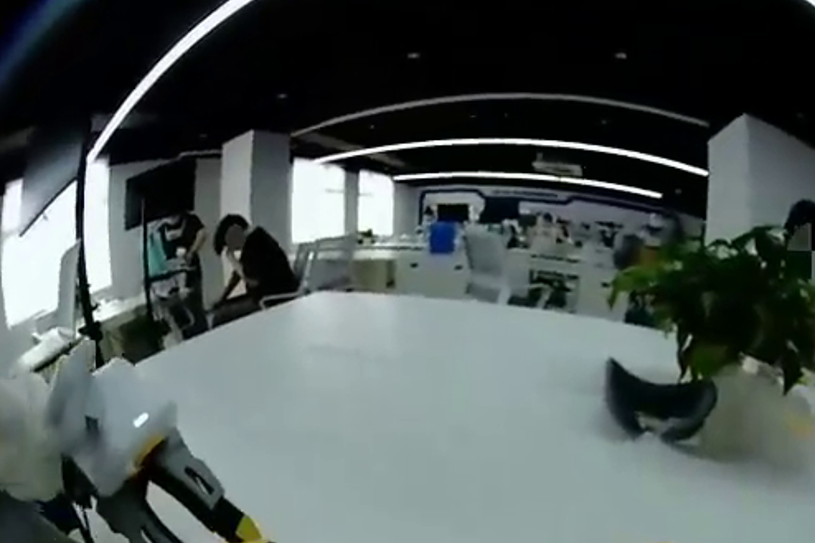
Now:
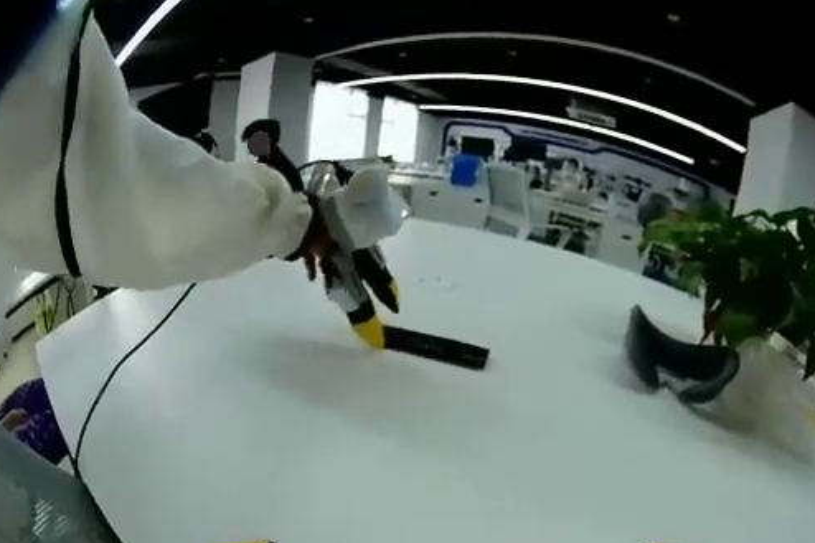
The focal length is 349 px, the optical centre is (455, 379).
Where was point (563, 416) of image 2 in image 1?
[549, 475]
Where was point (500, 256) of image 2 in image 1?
[478, 324]
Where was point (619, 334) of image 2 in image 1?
[597, 386]
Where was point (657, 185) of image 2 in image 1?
[629, 226]
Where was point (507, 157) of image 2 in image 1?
[482, 220]
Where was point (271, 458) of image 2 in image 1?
[279, 535]
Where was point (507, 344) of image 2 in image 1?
[487, 409]
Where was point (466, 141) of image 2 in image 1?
[441, 208]
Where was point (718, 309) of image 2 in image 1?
[691, 345]
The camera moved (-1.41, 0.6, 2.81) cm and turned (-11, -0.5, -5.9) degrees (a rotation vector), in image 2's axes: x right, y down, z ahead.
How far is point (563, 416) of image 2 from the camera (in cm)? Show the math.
Match in image 1: (549, 475)
Lens distortion: small
With the camera's turn undone = (549, 475) rotated by (11, 0.5, 5.9) degrees = (542, 415)
Shift in x = 542 − 563 = -21 px
Pixels from centre = 542 − 455 = 87 px
Depth = (focal length × move right − pixels from centre × move ahead) ÷ shift = (349 × (-1.41) − 87 × 2.81) ÷ (-21) = (-492.09 − 244.47) ÷ (-21) = -736.56 ÷ (-21) = 35.1 cm
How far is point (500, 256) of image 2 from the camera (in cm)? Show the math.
Match in image 1: (478, 324)
Lens distortion: small
With the camera's turn undone = (478, 324) rotated by (11, 0.5, 5.9) degrees = (492, 255)
Shift in x = 492 − 500 = -8 px, too small to triangulate
Estimated depth ≈ 82.5 cm
